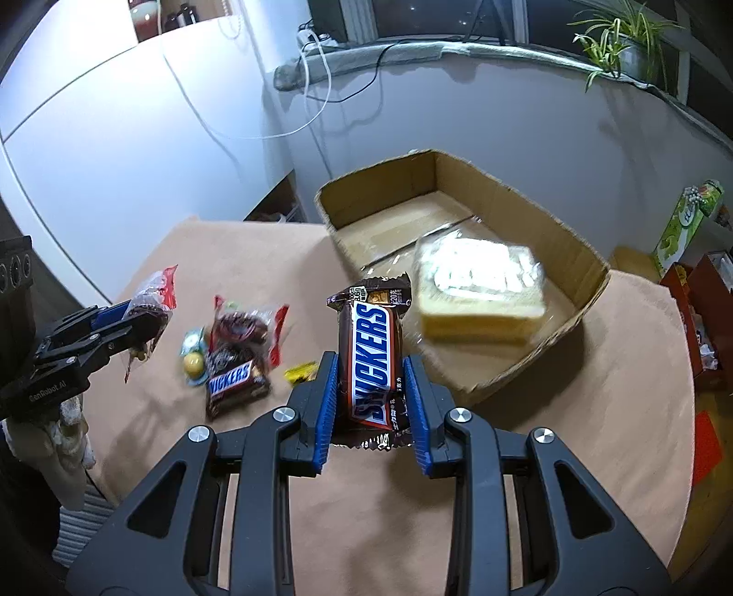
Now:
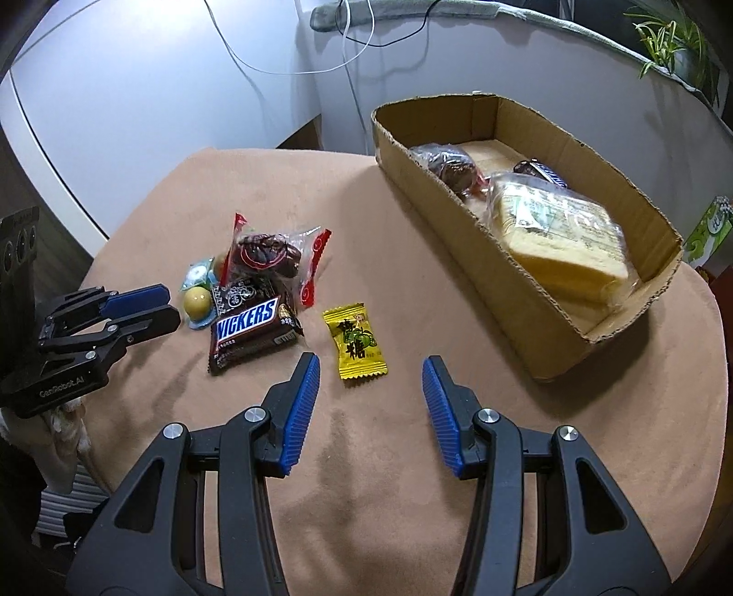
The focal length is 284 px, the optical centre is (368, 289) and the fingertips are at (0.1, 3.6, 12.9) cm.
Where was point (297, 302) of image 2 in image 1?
[266, 363]
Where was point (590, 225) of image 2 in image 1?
[503, 275]
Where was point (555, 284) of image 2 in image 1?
[469, 333]
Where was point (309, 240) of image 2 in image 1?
[273, 313]
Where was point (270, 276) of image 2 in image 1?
[245, 344]
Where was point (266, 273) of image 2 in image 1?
[241, 343]
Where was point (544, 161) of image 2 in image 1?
[478, 209]
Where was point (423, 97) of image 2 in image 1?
[362, 169]
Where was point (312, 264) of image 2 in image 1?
[276, 333]
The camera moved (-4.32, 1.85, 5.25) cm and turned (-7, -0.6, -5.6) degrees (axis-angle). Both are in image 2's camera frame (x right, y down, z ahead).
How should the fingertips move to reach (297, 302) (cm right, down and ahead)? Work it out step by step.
In image 1: (266, 363)
Lens distortion: too large to triangulate
Depth by eye ≈ 19.2 cm
Right of the camera = (x - centre x) × depth / focal length = (297 - 368) × 19.2 / 284 = -4.8 cm
Down from the camera = (y - centre y) × depth / focal length = (302 - 289) × 19.2 / 284 = 0.9 cm
Offset = (right, down, depth) - fingertips = (-4.8, 0.9, 19.2) - (0.1, 3.6, 12.9) = (-4.9, -2.7, 6.3) cm
Would closing now pinch that exact spot? no
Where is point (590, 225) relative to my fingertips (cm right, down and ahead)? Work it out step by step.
In image 1: (503, 275)
Lens distortion: too large to triangulate
Depth by eye ≈ 14.7 cm
Right of the camera ≈ 15.3 cm
Down from the camera ≈ -4.4 cm
Offset = (right, down, depth) - fingertips = (15.3, -4.4, 14.7) - (0.1, 3.6, 12.9) = (15.2, -8.0, 1.8) cm
Would closing now pinch that exact spot? no
